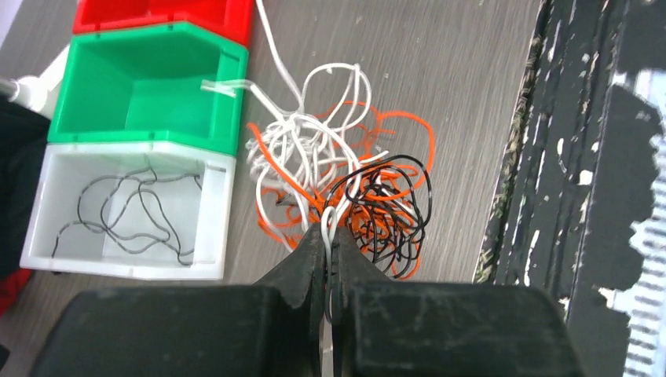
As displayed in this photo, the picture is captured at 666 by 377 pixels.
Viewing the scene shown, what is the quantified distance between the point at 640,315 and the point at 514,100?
0.204m

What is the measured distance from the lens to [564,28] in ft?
1.053

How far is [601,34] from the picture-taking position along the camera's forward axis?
1.022ft

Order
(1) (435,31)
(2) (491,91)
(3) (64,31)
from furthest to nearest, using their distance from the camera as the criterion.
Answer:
(3) (64,31)
(1) (435,31)
(2) (491,91)

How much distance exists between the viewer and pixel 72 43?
354mm

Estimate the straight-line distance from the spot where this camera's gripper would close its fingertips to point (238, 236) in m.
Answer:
0.229

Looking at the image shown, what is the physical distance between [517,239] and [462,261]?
5.1cm

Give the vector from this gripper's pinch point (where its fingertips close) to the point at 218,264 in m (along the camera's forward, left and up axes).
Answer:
(0.168, 0.104, -0.051)

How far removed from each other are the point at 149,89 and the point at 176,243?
7.80 inches

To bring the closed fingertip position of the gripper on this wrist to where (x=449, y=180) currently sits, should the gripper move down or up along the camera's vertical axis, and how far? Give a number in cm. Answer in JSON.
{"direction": "up", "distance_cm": 2.8}

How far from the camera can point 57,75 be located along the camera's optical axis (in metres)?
0.422

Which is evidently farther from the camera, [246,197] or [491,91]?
[246,197]

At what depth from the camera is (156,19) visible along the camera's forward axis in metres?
0.331

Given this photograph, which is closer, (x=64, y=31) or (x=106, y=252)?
(x=106, y=252)

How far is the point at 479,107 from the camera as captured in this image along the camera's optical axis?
0.325 metres

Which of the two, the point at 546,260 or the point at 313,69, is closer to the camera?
the point at 546,260

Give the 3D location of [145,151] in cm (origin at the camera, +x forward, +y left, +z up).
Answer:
(30.5, 16.9, 3.6)

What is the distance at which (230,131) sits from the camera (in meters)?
0.341

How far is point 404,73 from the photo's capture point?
34.9 centimetres

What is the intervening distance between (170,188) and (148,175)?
0.030m

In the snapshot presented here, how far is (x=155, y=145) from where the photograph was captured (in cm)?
30.4

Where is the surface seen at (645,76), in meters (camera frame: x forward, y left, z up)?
(0.295, -0.275, 0.100)

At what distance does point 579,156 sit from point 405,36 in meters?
0.202

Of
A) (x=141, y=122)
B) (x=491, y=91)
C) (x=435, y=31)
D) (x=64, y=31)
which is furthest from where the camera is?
(x=64, y=31)

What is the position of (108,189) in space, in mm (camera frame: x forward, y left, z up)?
(385, 256, 1)

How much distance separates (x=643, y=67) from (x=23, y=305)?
2.278 ft

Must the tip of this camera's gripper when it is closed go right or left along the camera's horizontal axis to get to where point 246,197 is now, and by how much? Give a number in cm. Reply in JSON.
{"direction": "left", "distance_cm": 9.0}
